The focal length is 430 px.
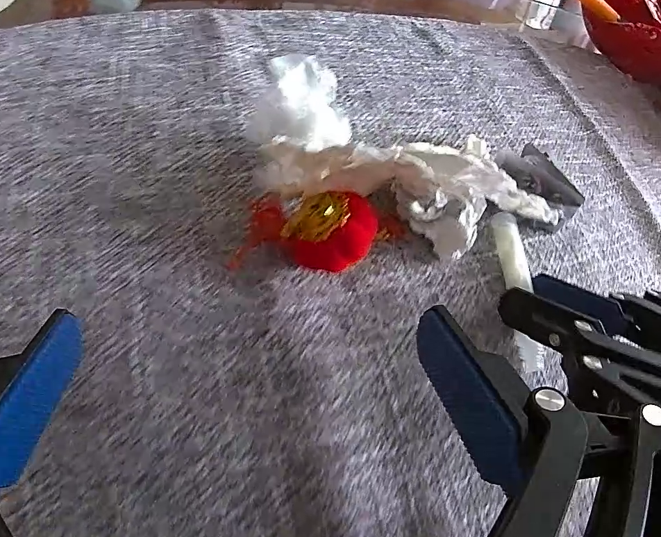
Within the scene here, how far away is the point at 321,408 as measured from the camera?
0.515 ft

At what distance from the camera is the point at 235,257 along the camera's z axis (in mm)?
177

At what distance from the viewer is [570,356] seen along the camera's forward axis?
5.61 inches

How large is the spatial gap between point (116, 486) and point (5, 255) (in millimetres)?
108

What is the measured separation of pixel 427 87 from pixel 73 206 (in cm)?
23.8

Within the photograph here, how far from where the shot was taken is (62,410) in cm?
12.8

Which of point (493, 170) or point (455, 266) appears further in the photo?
point (455, 266)

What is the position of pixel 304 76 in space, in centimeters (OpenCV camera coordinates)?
(-1.0, -8.2, 17.2)

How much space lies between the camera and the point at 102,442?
128 millimetres

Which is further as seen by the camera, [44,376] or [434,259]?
[434,259]

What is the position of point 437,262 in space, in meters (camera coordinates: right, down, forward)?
(0.052, -0.002, 0.204)

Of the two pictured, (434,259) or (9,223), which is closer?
(9,223)

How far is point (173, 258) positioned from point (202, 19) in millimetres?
194

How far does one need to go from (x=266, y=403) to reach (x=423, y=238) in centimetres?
10.8

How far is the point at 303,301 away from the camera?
6.94 inches

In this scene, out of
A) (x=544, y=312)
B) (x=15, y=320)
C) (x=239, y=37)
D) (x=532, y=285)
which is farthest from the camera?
(x=239, y=37)

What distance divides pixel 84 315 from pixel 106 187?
6.5cm

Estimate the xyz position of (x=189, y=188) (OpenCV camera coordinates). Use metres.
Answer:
(-0.065, -0.036, 0.188)

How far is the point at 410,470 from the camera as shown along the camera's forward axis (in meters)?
0.154

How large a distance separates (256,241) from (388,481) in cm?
11.4

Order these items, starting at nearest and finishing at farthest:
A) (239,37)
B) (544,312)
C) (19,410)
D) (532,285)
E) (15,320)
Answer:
(19,410) < (15,320) < (544,312) < (532,285) < (239,37)

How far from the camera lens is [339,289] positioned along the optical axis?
18.4 cm

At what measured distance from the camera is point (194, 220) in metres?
0.180
